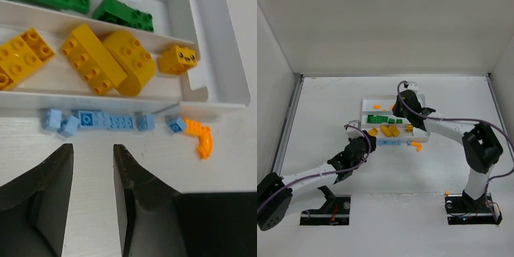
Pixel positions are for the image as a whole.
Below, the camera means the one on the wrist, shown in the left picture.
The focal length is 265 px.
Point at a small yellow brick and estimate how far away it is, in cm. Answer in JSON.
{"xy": [179, 59], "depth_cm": 29.7}
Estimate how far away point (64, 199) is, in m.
0.128
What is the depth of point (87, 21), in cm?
25.0
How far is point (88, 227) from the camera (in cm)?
23.5
